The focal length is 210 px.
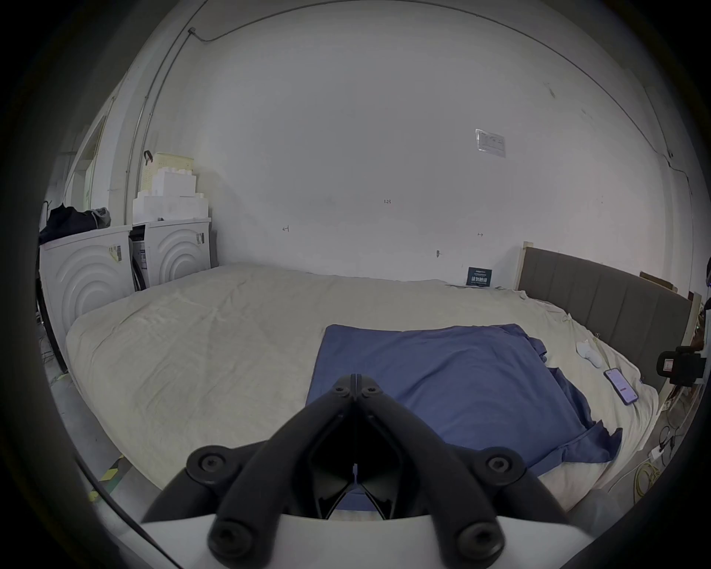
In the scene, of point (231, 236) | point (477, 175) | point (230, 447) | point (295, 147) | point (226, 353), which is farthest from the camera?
point (231, 236)

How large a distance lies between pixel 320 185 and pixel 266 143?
54.4 centimetres

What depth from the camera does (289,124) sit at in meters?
1.10

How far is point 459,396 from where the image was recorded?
1.117 feet

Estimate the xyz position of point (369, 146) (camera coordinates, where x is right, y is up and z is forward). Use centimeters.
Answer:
(8.2, 84.0, 109.7)

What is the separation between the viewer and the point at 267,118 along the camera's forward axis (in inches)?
43.14

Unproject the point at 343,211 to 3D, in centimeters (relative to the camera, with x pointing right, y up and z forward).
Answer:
(-8.0, 44.9, 122.5)

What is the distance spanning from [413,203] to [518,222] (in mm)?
739

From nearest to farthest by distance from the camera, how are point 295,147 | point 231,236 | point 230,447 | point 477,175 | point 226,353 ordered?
1. point 230,447
2. point 226,353
3. point 477,175
4. point 295,147
5. point 231,236

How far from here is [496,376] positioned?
0.38m

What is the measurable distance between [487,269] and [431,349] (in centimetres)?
99.7

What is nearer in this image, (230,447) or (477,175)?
(230,447)

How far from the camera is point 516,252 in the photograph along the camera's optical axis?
1124 millimetres

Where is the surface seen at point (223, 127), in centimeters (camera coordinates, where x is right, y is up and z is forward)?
(-106.5, 126.0, 113.6)

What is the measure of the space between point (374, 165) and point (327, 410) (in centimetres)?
130.8

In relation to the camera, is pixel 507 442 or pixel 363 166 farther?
pixel 363 166

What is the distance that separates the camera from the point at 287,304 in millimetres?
725

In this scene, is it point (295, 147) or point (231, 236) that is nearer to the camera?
point (295, 147)

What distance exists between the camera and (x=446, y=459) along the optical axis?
0.04 meters

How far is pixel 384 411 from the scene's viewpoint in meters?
0.07

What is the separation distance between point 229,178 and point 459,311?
169.1cm

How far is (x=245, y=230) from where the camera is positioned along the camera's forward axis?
4.397 ft

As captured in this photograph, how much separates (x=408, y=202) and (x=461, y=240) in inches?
15.83
